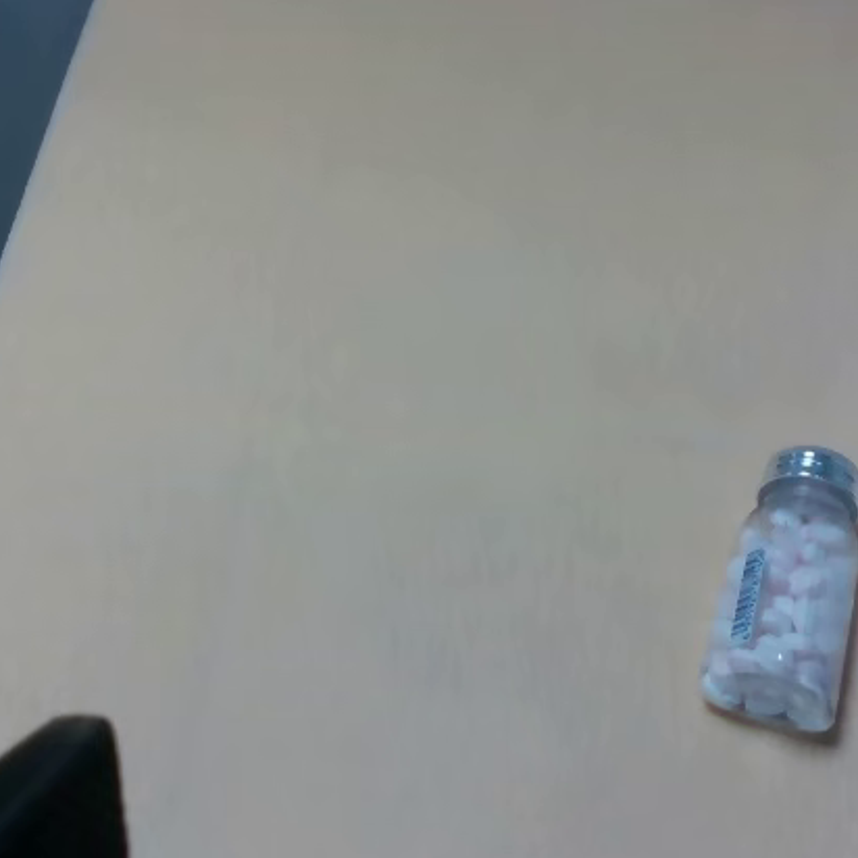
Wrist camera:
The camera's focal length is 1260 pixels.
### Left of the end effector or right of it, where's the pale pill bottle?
Right.

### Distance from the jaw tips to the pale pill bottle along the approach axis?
22.5 cm.

